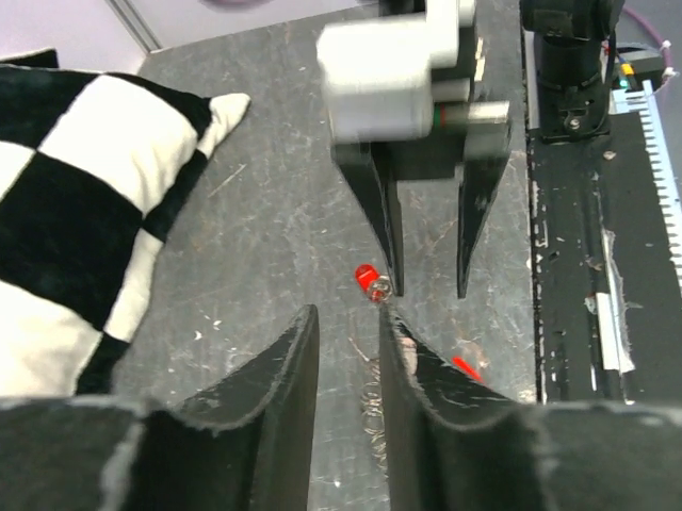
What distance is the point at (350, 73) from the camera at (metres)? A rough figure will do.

0.17 m

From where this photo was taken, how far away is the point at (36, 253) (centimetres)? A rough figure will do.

46 cm

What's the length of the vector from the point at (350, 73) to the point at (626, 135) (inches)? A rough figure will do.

17 in

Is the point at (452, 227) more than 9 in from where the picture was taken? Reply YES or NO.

YES

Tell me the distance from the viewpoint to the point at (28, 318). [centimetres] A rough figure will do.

44 cm

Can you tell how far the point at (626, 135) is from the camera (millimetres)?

470 mm

